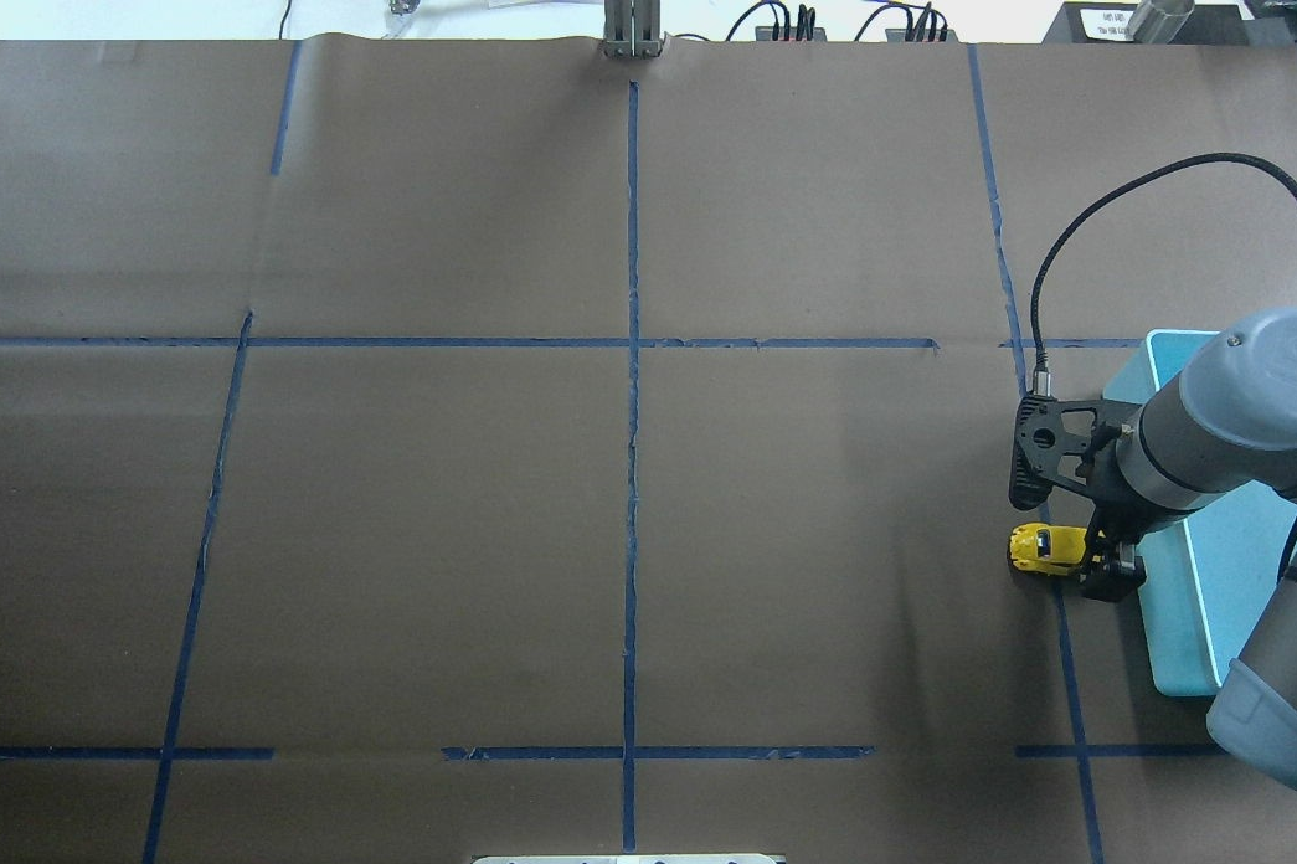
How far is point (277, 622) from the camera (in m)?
0.792
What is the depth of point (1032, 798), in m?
0.745
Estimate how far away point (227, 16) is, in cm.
119.4
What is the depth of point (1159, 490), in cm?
56.3
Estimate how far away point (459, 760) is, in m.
0.757
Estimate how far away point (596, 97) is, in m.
1.016
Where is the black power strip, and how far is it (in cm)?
(935, 27), 113.0 cm
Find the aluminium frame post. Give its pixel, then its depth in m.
(631, 27), 0.990 m
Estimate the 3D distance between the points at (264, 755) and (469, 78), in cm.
76.0
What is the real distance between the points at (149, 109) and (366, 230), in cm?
31.4
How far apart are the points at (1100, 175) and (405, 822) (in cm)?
97.9
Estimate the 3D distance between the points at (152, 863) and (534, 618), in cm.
36.7
